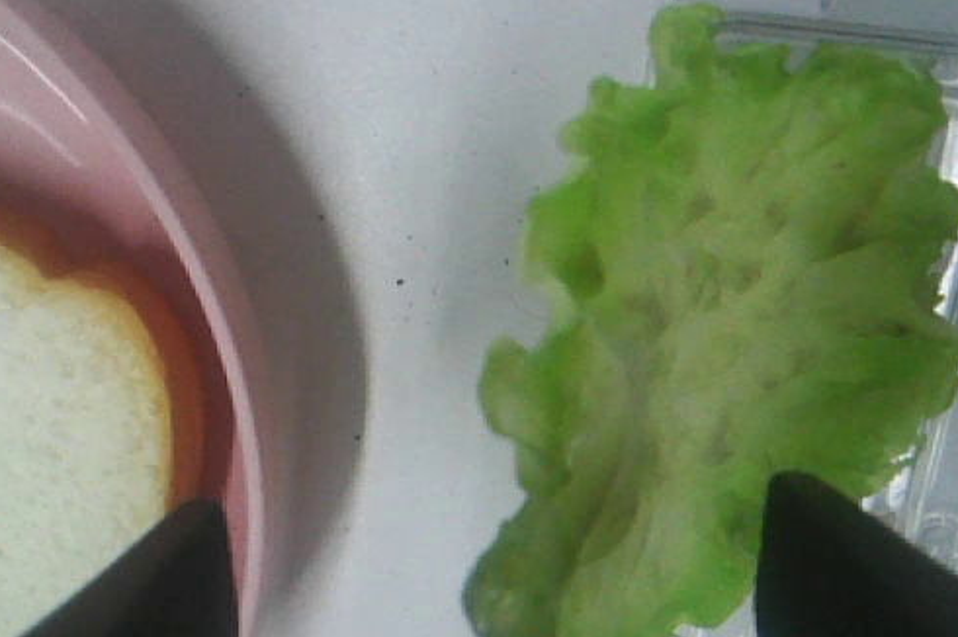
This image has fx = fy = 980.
In this image, should the gripper shift left or right to narrow the gap between itself and the lettuce at (675, 231)? right
Down or up — which way should the gripper shift in the frame to approach the lettuce at (675, 231)? up
Please indicate whether the bread slice at (28, 417) is to the right or left of the gripper jaws in the image. left
